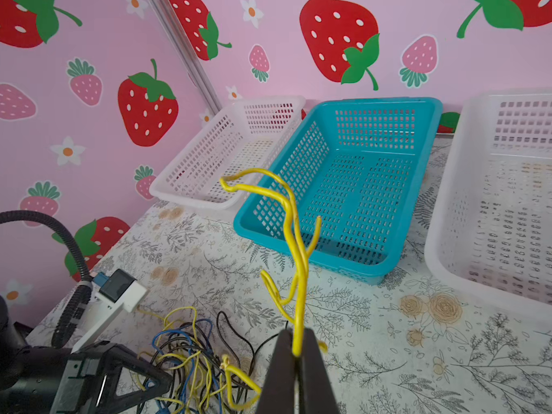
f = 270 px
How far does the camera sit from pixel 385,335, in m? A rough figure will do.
0.36 metres.
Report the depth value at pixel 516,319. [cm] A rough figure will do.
31 centimetres.
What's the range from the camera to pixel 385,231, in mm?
447 millimetres.
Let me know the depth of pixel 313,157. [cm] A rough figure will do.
58 centimetres.
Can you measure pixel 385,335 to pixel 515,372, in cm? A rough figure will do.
14 centimetres.
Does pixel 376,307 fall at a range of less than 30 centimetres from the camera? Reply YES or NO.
NO.
